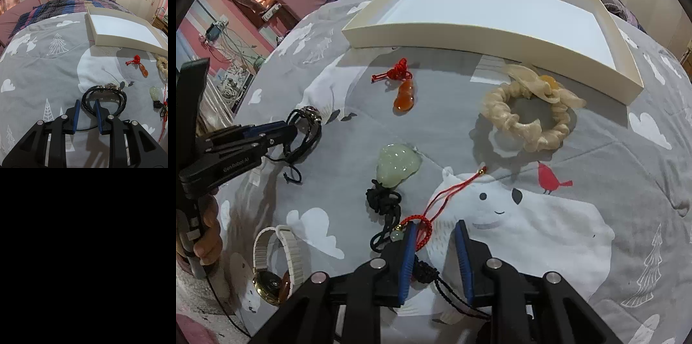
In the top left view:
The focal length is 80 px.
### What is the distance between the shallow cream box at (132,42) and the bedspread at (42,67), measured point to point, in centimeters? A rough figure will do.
about 21 centimeters

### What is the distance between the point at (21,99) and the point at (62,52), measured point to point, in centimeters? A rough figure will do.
about 14 centimeters

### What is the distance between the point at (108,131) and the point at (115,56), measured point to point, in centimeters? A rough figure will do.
about 15 centimeters

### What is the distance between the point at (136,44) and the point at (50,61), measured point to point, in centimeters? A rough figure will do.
about 21 centimeters

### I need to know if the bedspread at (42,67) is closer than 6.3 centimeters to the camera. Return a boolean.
false

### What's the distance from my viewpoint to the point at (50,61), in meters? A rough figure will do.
about 0.16 meters

